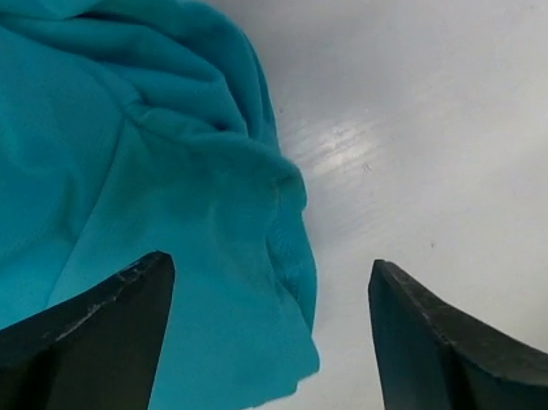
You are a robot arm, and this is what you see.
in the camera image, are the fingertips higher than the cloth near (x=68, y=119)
nope
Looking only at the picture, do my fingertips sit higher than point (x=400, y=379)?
yep
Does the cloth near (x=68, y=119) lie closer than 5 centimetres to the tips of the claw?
nope
